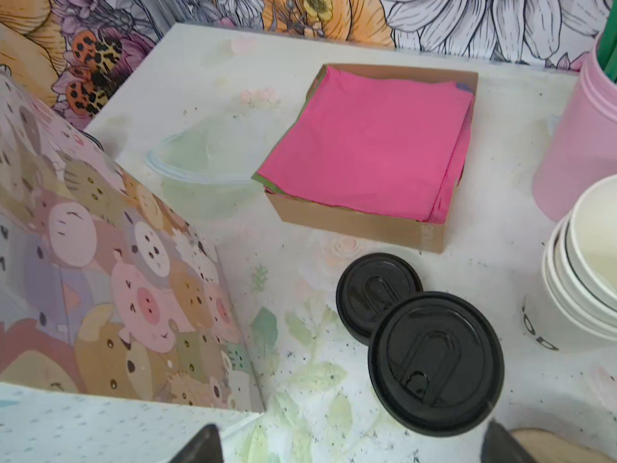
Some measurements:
If the gripper were to line up with the lid at (436, 365), would it shift left or right? Right.
Is my end effector aligned on the box at (409, 233) inside 0.04 meters? (yes/no) No.
Ignoring left-right and up-down, how far ahead of the fingers along the gripper's pointing direction is the box at (409, 233), in m? No need to be exact. 0.27 meters.
